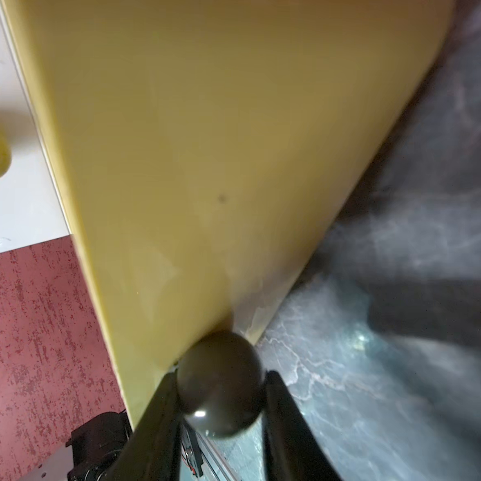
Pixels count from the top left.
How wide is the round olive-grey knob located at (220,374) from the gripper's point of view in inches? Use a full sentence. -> The round olive-grey knob located at (220,374) has a width of 1.0 in.
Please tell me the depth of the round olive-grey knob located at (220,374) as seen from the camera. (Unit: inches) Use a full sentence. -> Measured from the camera, the round olive-grey knob located at (220,374) is 3.1 in away.
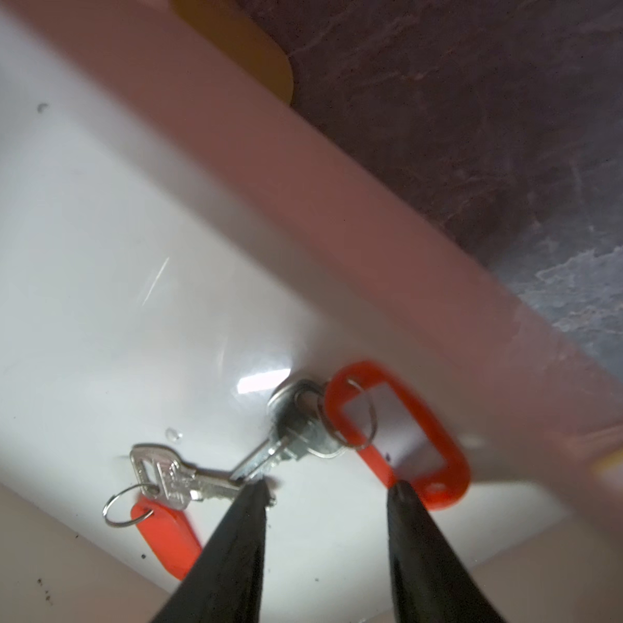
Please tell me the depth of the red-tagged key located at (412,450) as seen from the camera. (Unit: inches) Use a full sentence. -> Measured from the camera, the red-tagged key located at (412,450) is 3.6 in away.
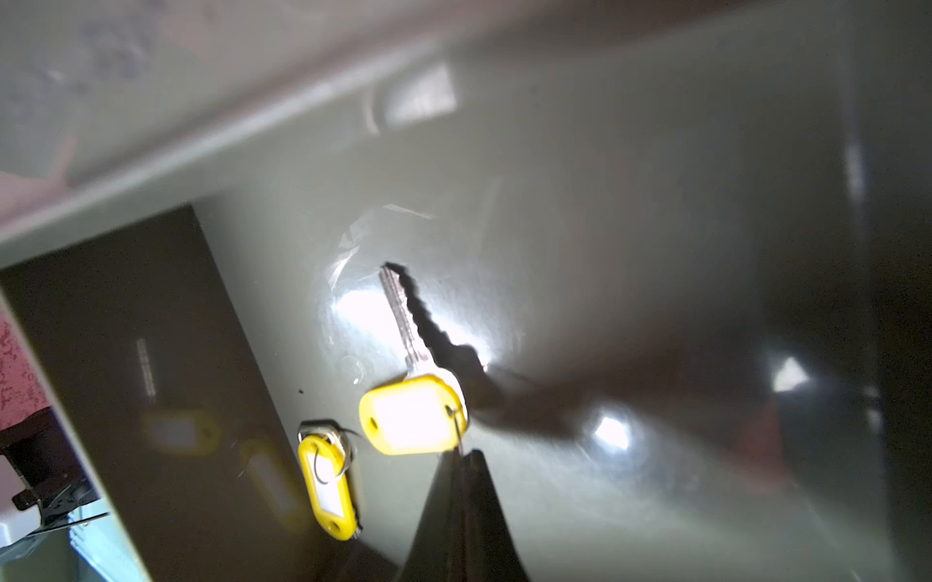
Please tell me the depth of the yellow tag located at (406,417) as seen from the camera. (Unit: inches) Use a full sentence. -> Measured from the camera, the yellow tag located at (406,417) is 4.3 in away.
